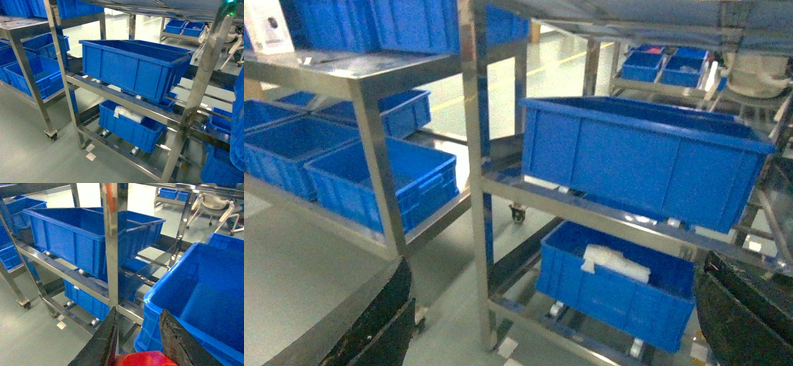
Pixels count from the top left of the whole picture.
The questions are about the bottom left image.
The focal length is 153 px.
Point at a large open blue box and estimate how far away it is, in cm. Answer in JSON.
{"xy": [198, 294], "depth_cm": 58.4}
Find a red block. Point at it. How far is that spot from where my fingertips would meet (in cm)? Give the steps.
Where the fingertips would meet: at (138, 312), depth ~ 10.1 cm
Red block: at (147, 359), depth ~ 7.7 cm
Forward = object depth - fingertip depth = 7.7 - 10.1 = -2.4 cm
Right of the fingertips ~ 0.2 cm
Down from the fingertips ~ 1.9 cm
Total distance = sqrt(forward**2 + right**2 + down**2) = sqrt((-2.4)**2 + 0.2**2 + 1.9**2) = 3.1 cm
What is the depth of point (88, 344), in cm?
6.8
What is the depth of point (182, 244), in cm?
104.3
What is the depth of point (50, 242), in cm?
68.6
